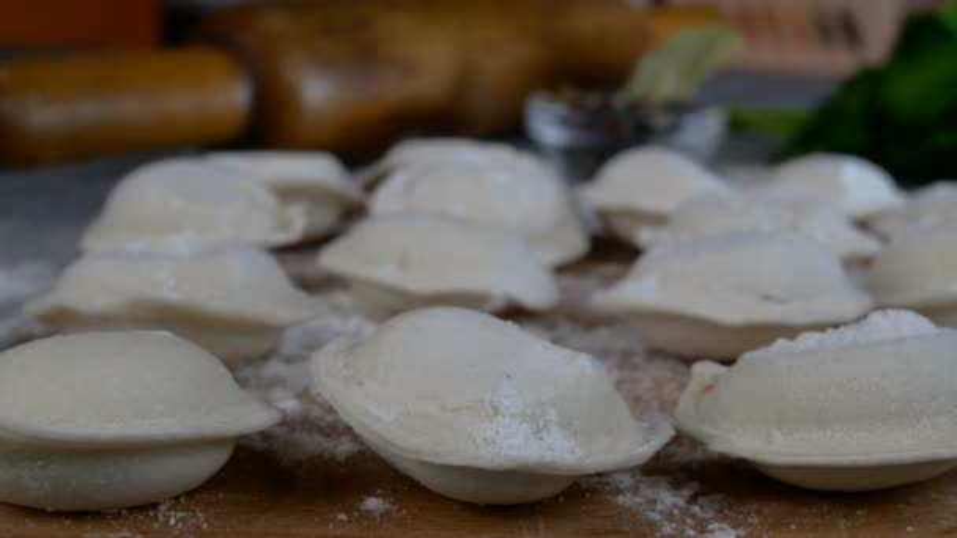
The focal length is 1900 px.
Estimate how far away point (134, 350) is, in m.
0.34
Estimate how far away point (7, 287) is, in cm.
43.5
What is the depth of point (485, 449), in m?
0.32
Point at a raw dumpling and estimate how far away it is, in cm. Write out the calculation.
Position in the image: (480, 406)
Opposite edges: (314, 365), (660, 447)
Span in pixels = √((660 − 314)² + (447 − 365)²) = 356 px
True span ≈ 6.2 cm
Distance from the camera = focal length × true span / span in pixels = 1900 × 6.2 / 356 = 33.1 cm
